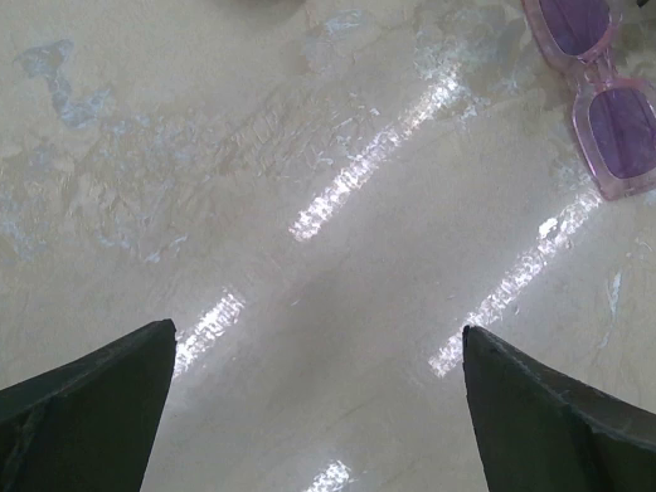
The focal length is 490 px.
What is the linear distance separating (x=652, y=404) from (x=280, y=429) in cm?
21.4

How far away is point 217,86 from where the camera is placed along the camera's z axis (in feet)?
0.950

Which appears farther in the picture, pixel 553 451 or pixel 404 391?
pixel 404 391

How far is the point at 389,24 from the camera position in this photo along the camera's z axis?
293 mm

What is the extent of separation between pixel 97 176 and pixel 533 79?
26.2 cm

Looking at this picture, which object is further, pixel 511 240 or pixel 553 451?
pixel 511 240

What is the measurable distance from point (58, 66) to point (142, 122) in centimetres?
6.0

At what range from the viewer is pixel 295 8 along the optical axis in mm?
294

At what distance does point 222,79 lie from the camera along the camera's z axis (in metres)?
0.290

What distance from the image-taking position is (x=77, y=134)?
0.287 metres

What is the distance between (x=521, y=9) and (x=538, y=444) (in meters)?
0.283

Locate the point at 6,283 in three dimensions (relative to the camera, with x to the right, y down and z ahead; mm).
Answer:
(-181, 21, 280)

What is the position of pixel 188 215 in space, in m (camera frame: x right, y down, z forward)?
(-0.080, -0.017, 0.283)

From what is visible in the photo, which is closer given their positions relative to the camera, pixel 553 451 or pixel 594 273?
pixel 553 451

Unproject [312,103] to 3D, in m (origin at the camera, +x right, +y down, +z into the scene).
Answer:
(-0.009, -0.083, 0.289)

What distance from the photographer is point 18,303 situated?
0.914 feet

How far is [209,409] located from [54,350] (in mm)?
93

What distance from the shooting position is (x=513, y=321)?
27.7 cm

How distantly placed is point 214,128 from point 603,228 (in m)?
0.235

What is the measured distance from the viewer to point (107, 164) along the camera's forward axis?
0.286m

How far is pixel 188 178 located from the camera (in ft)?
0.935
